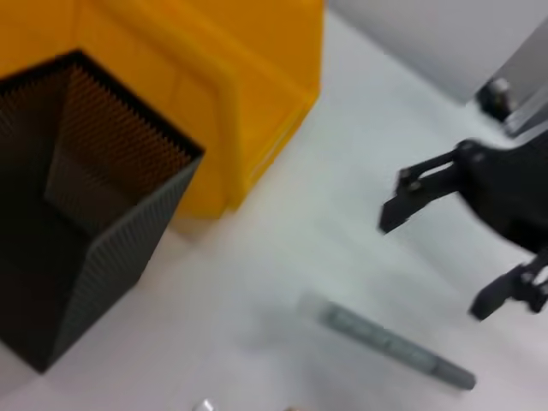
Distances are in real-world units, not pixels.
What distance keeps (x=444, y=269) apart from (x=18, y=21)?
352 mm

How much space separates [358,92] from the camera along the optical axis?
55.2 cm

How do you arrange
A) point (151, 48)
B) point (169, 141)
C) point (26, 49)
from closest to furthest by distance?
point (169, 141), point (151, 48), point (26, 49)

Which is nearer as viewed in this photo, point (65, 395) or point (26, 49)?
point (65, 395)

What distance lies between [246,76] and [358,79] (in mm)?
223

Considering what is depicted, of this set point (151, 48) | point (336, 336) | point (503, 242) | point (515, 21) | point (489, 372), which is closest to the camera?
point (151, 48)

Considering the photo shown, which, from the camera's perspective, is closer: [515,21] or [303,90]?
[303,90]

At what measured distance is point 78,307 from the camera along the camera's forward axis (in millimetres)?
215

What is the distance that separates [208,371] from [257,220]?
120mm

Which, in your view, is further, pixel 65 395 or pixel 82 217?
pixel 82 217

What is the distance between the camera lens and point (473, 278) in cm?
44.3

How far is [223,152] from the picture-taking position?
0.28m

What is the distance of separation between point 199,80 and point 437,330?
0.25m

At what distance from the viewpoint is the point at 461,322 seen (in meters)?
0.40

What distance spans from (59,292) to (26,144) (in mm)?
80

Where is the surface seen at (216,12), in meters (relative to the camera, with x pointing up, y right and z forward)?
(0.138, -0.037, 0.371)

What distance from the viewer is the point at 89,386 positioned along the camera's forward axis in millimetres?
251

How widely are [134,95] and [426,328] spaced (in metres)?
0.27

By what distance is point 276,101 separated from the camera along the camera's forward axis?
384mm

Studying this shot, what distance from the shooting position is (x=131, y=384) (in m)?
0.26

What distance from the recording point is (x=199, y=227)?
1.121 ft

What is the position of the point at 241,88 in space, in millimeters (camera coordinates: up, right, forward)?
(89, -20, 390)

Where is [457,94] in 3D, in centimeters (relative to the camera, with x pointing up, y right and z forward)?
(14.8, 24.9, 69.1)
